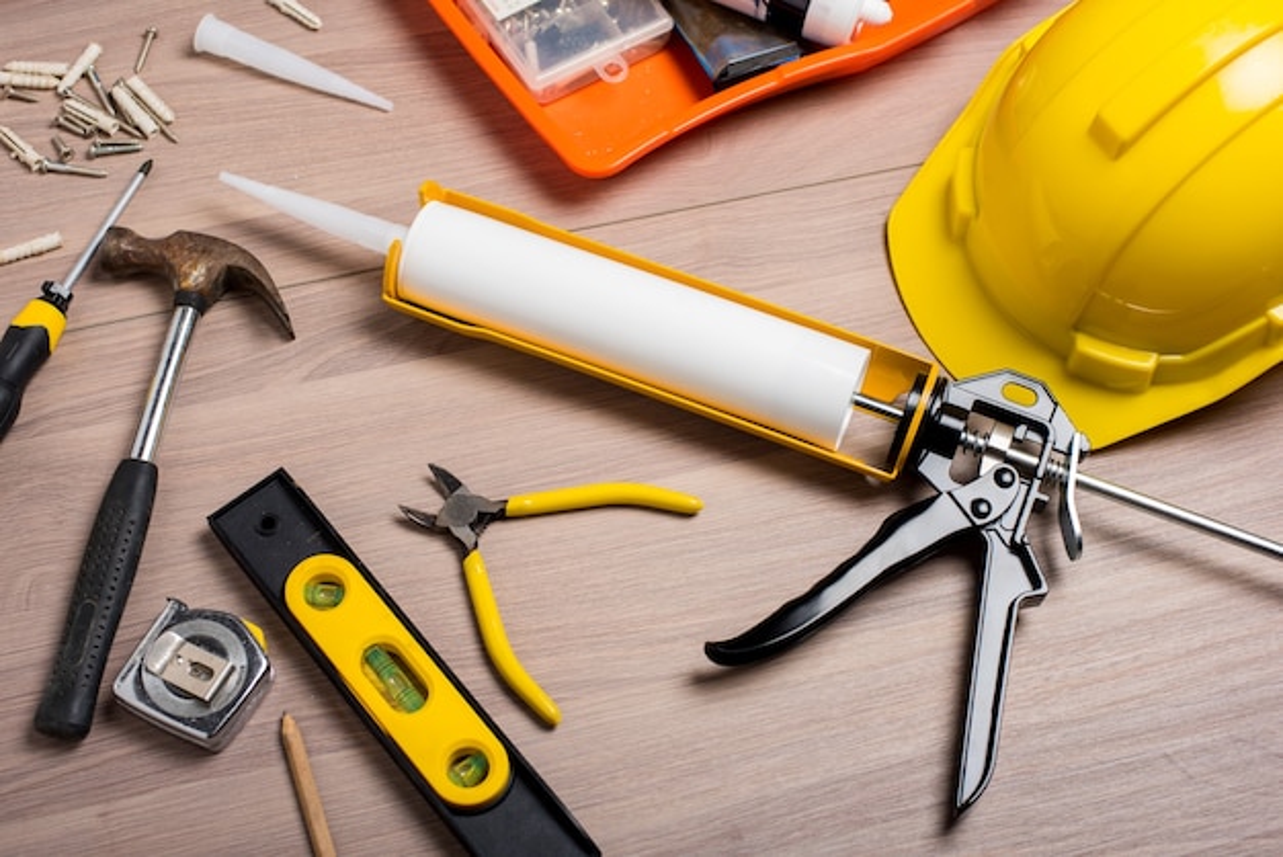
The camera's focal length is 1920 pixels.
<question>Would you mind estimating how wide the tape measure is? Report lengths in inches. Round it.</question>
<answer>3</answer>
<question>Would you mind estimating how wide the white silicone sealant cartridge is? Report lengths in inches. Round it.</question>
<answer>2</answer>
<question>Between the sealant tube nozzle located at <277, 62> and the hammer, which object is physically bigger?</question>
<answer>hammer</answer>
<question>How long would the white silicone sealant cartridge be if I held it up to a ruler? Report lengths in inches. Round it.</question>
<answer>13</answer>
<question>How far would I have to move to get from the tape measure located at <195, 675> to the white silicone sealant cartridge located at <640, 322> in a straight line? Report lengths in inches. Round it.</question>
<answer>10</answer>
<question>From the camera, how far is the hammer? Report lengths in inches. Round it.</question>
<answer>34</answer>
